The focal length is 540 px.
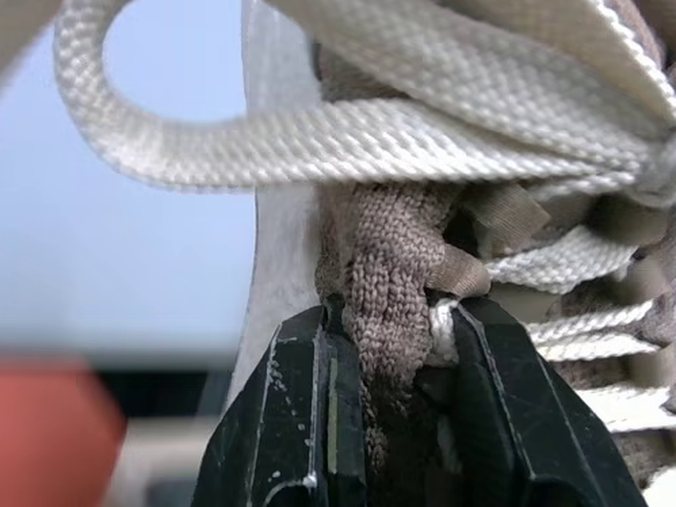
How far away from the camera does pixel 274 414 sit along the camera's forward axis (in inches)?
2.56

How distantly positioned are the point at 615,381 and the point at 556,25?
6.8 cm

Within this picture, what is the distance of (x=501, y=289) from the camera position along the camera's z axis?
3.63 inches

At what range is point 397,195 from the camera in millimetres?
80

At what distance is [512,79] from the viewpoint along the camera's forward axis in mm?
72

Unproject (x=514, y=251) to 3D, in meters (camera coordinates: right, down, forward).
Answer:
(0.029, 0.000, 0.087)

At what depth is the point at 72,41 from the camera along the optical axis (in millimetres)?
72

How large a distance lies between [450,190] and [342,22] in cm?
2.8

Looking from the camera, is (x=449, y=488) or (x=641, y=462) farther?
(x=641, y=462)

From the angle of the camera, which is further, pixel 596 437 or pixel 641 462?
pixel 641 462

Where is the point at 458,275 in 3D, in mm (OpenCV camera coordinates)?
(18, 3, 81)

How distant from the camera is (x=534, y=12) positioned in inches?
2.77

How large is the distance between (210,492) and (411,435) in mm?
33

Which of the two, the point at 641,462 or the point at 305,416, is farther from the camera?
the point at 641,462

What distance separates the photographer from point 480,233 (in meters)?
0.085

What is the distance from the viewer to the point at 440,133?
74mm

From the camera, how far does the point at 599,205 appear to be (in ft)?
0.286

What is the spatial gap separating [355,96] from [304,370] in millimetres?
41

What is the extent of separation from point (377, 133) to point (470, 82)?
0.046ft

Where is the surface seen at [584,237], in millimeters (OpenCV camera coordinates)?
(41, -3, 89)

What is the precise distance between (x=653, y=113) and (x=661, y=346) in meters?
0.048
